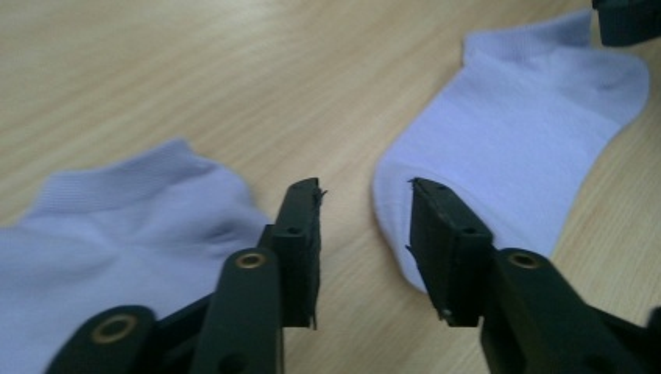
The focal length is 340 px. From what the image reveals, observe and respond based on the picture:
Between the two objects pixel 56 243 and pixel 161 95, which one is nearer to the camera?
pixel 56 243

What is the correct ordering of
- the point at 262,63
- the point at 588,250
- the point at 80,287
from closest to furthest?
the point at 80,287 → the point at 588,250 → the point at 262,63

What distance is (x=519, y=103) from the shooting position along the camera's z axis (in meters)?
0.179

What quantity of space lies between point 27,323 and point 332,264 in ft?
0.358

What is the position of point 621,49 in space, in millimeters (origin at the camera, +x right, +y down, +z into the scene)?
(180, -86, 208)

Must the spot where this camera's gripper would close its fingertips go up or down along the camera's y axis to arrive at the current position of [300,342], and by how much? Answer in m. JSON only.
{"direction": "down", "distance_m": 0.050}

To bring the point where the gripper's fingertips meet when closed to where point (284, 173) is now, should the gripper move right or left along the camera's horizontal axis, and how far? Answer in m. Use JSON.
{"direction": "left", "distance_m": 0.030}

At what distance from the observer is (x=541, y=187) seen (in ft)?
0.525

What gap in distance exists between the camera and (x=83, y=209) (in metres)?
0.131

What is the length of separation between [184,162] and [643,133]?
9.19 inches

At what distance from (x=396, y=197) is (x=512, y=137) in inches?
2.87

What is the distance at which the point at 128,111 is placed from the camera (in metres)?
0.160

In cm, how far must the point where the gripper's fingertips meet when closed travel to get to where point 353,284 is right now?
3.8

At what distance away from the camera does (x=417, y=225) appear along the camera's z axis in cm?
9.6

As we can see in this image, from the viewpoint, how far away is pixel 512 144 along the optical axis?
168 mm

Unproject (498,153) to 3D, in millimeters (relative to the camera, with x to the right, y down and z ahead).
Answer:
(82, -17, 165)

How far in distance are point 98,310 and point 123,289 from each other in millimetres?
10

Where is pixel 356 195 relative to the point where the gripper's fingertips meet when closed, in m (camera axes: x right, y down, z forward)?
(0.002, -0.004, 0.039)

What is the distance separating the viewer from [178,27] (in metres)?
0.185

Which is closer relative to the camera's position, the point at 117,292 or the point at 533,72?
the point at 117,292

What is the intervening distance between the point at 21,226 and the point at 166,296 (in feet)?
0.208

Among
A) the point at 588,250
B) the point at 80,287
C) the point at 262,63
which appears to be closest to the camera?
the point at 80,287

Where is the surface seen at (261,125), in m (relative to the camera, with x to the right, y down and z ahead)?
(-0.034, -0.030, 0.163)

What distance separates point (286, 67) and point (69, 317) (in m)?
0.143

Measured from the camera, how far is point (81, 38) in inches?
6.92

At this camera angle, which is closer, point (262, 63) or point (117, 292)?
point (117, 292)

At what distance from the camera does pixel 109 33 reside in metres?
0.179
